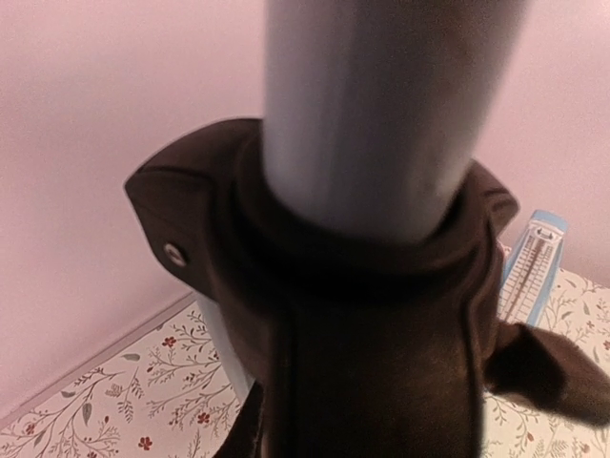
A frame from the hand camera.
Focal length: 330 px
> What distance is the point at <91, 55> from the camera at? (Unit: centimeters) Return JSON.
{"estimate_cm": 27.0}
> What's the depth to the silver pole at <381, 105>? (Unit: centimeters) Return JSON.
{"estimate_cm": 4.9}
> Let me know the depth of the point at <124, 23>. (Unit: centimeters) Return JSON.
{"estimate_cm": 28.3}
